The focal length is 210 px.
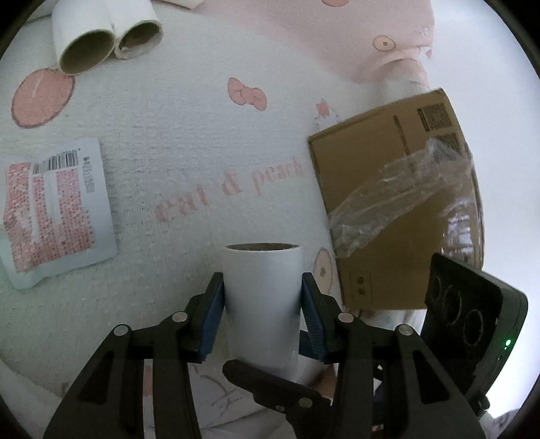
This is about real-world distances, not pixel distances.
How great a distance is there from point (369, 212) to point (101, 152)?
0.838 ft

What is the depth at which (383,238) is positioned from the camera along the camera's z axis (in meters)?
0.216

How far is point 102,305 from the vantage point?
0.270 feet

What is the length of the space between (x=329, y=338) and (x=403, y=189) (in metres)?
0.186

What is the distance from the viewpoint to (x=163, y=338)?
62mm

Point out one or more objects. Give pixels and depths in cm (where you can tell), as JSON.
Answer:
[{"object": "torn pink-printed packet", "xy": [57, 209]}, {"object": "white cardboard tube", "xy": [263, 297], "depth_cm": 9.7}, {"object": "brown cardboard box", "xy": [398, 209], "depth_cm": 19.5}]

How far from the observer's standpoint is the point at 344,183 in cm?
23.7

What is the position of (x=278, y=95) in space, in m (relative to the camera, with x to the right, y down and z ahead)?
(0.013, -0.162, 0.227)

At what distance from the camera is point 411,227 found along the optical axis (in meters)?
0.189

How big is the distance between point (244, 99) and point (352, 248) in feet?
0.704

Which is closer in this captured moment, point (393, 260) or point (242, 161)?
point (242, 161)

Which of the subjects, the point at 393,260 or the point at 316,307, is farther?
the point at 393,260

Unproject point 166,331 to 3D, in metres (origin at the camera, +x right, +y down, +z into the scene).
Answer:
(-0.040, 0.042, 0.066)

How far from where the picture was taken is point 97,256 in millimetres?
83

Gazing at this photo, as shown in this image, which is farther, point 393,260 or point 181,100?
point 393,260

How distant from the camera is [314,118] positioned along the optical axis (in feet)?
0.937

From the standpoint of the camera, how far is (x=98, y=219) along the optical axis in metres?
0.082

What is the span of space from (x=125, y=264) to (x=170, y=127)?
0.322 ft
